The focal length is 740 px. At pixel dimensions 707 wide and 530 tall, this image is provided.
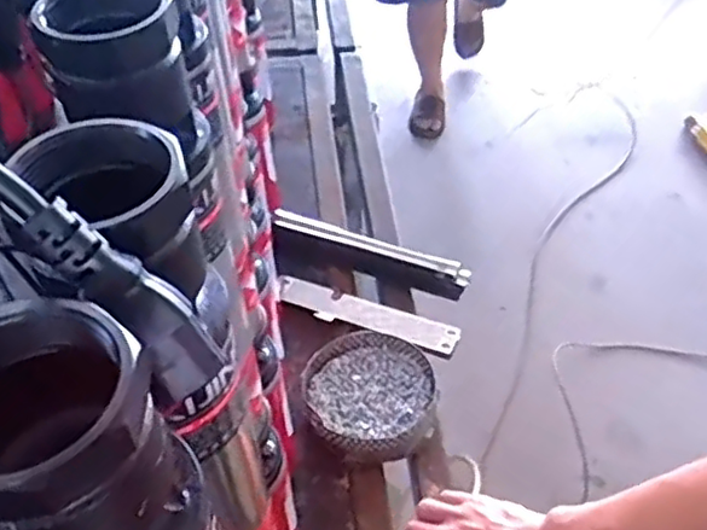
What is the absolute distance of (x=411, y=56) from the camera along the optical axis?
2.553m

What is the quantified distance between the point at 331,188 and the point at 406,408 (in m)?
0.410

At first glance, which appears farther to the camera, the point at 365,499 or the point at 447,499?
the point at 365,499

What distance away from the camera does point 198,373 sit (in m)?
0.212

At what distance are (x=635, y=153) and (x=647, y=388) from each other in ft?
3.099

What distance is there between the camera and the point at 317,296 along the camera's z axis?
2.925ft

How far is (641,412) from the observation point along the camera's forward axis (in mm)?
1783

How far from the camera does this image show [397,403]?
0.771m

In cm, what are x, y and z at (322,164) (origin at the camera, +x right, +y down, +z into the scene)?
(-4.6, -14.6, 111.0)

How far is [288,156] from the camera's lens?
109.1cm

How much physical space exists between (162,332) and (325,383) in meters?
0.592

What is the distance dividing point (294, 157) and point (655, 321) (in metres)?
1.460

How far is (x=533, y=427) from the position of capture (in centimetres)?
167.2

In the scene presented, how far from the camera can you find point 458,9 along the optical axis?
105.87 inches

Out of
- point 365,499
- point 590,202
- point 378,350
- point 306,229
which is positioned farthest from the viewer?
point 590,202

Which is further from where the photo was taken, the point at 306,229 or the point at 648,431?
the point at 648,431

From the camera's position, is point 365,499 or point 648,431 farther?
point 648,431

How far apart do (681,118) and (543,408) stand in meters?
1.424

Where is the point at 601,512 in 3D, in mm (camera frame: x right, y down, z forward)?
(179, 179, 522)

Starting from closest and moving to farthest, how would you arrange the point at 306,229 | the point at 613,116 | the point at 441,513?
the point at 441,513 → the point at 306,229 → the point at 613,116

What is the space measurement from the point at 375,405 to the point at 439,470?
0.094 m

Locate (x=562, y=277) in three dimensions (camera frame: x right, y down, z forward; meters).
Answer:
(0.630, 0.039, 2.223)

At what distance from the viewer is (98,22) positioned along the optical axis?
316 mm
